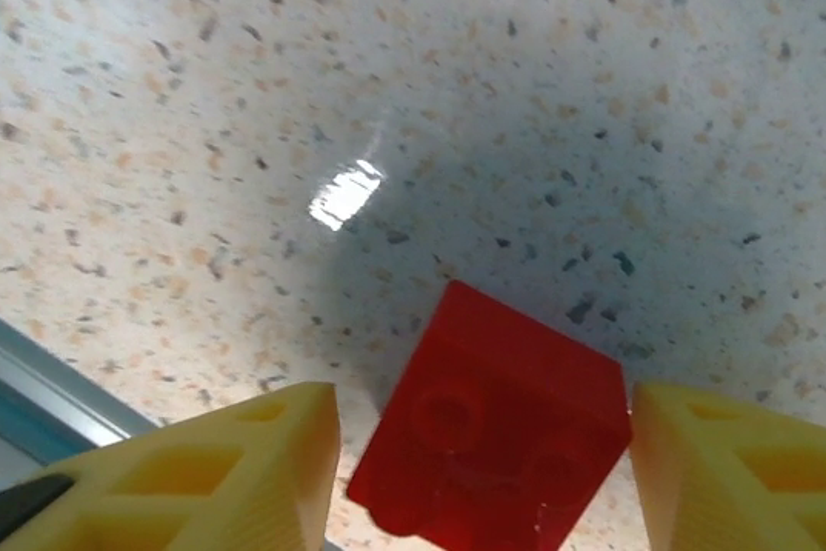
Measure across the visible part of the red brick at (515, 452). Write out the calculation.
Real size ~ 3.1 cm
Edge pixels: (394, 392), (595, 493)
Apparent size = sqrt((595 - 394)**2 + (493 - 392)**2) = 225 px
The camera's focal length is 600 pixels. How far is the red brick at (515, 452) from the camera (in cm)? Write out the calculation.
Distance from the camera = focal length * real size / apparent size = 600 * 3.1 / 225 = 8.3 cm
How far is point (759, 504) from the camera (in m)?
0.057
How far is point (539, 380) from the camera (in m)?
0.082
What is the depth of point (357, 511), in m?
0.113
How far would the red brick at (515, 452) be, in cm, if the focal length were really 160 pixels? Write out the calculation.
Distance from the camera = focal length * real size / apparent size = 160 * 3.1 / 225 = 2.2 cm
